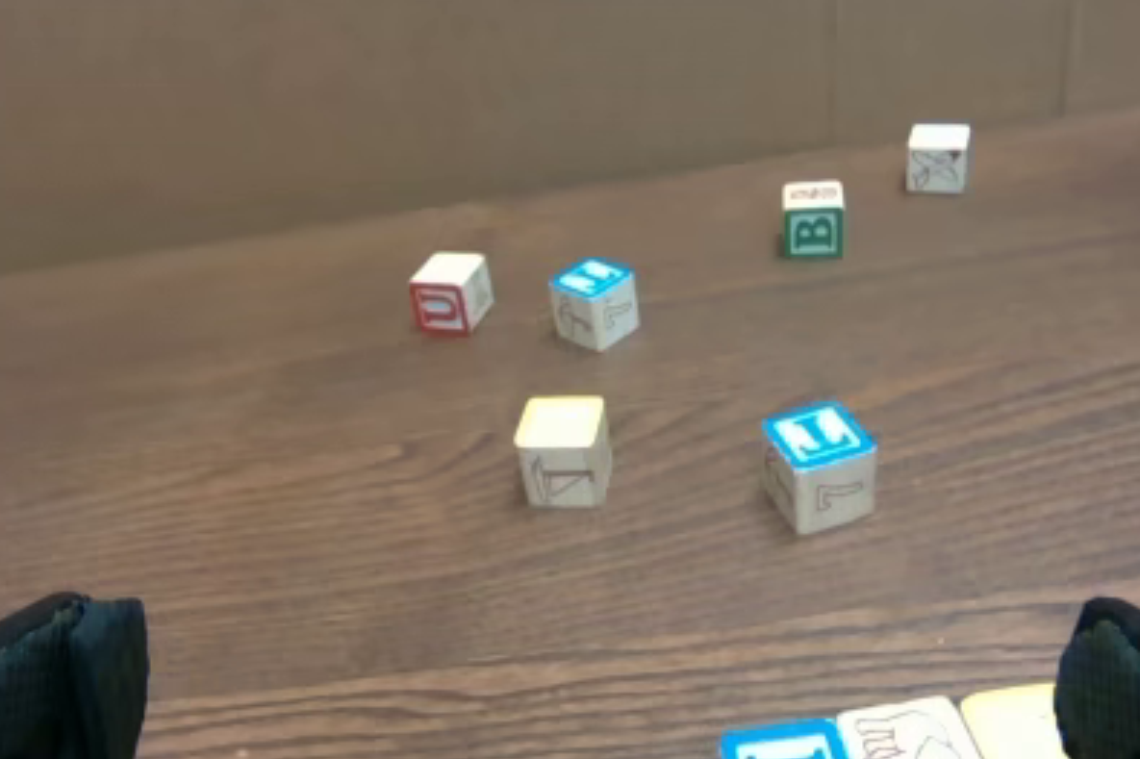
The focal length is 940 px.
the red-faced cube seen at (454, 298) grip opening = 0.04 m
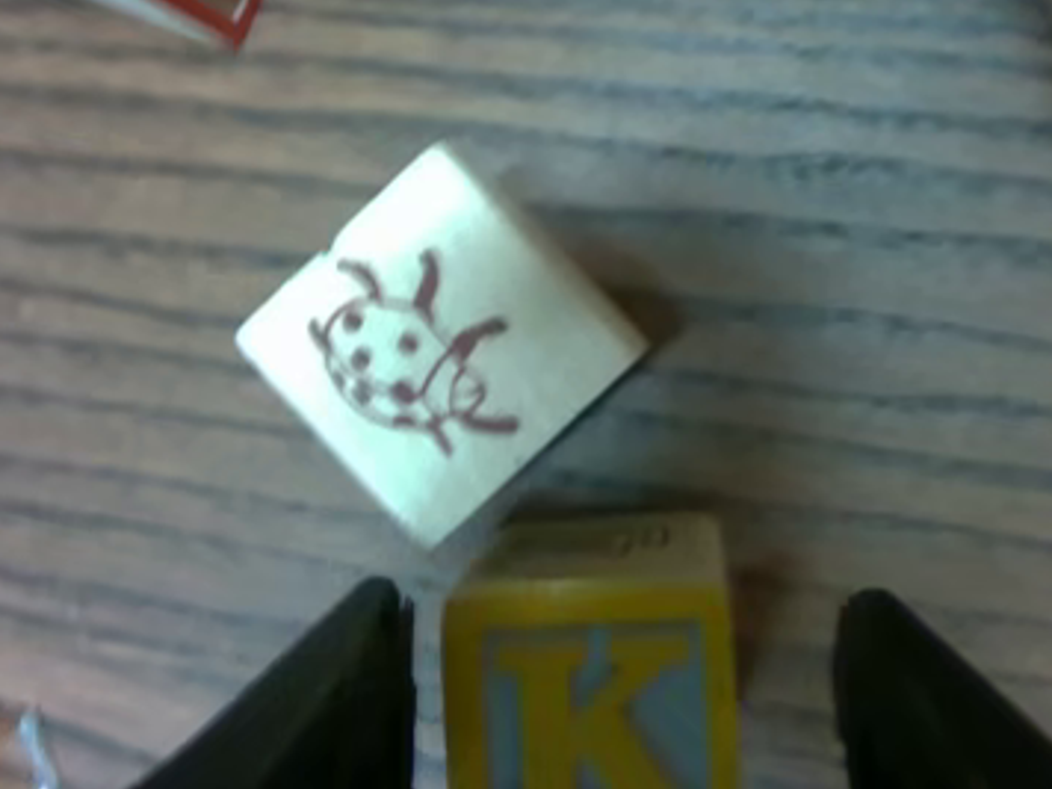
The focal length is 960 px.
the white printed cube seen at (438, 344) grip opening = 0.03 m
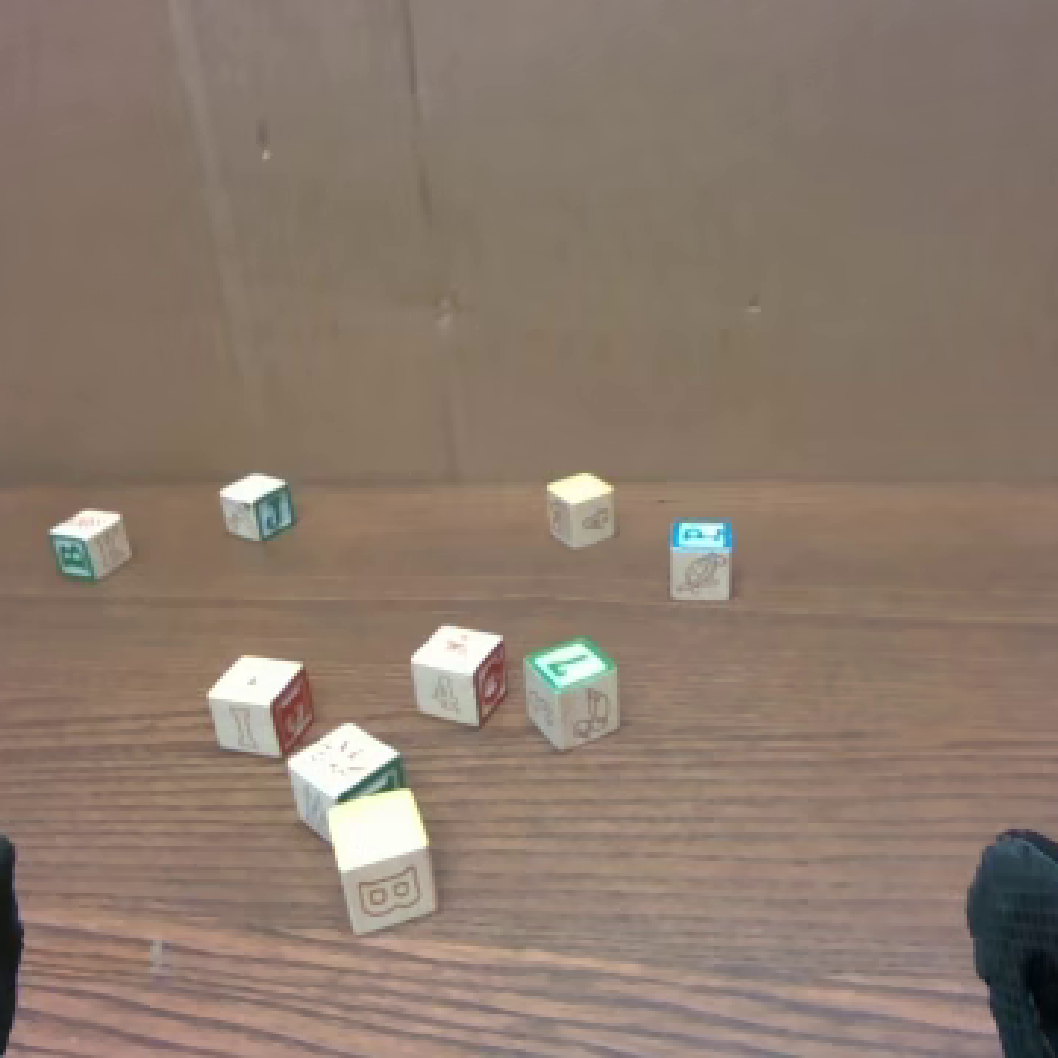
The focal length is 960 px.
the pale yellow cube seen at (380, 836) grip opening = 0.03 m
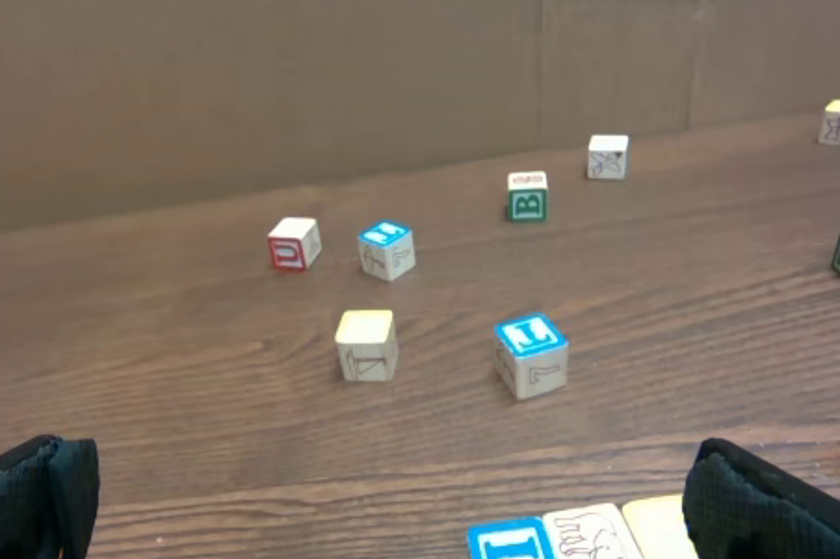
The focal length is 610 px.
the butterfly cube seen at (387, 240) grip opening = 0.04 m
